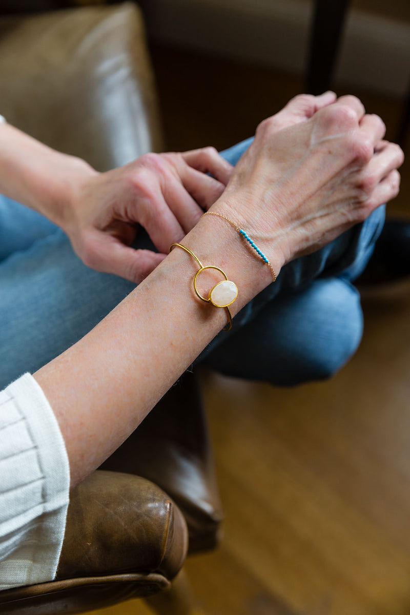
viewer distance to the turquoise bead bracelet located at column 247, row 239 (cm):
44.5
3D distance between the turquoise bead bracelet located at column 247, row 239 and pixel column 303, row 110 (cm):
13.1
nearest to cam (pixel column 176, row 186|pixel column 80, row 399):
pixel column 80, row 399
